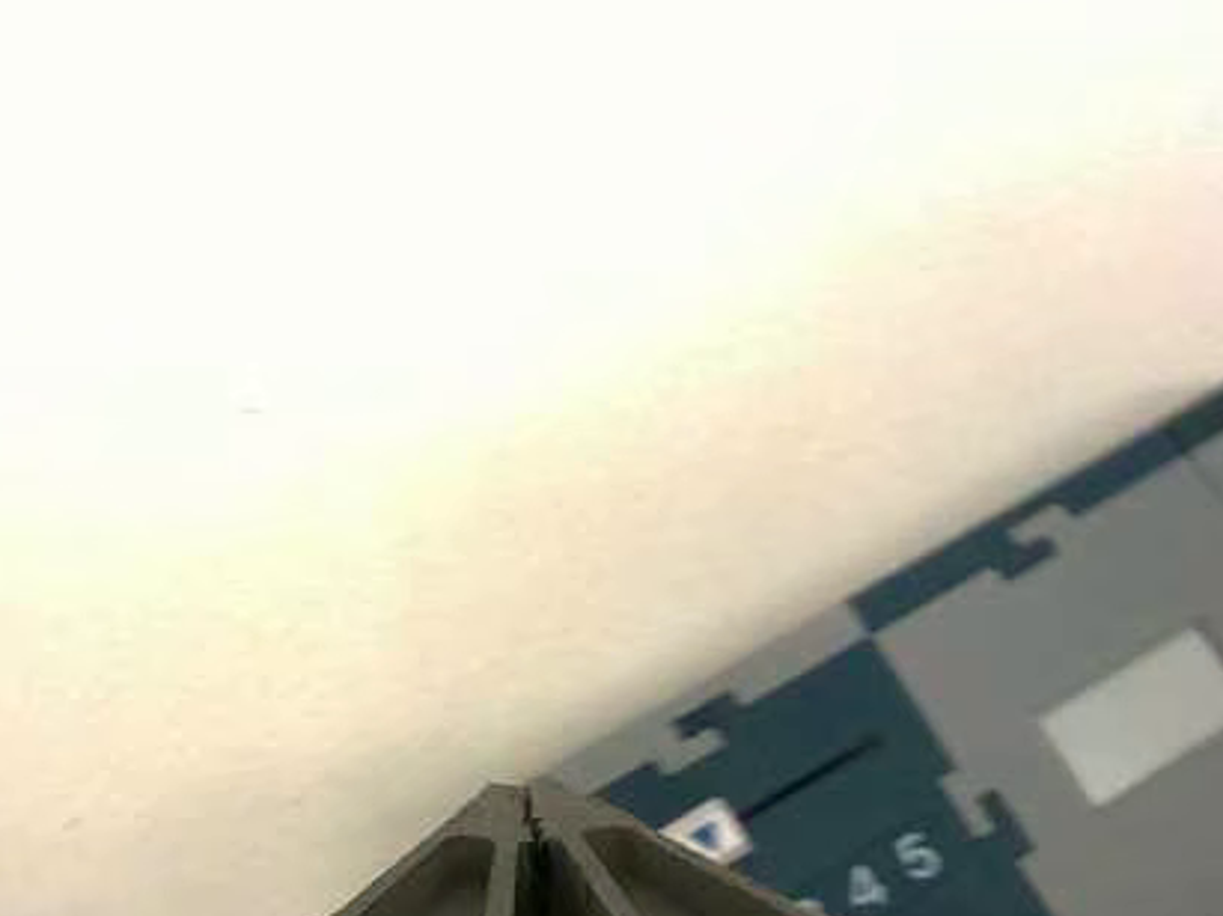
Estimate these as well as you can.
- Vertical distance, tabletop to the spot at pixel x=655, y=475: 0 mm.
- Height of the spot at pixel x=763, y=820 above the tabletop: 86 mm.
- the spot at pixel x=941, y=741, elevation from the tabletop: 86 mm.
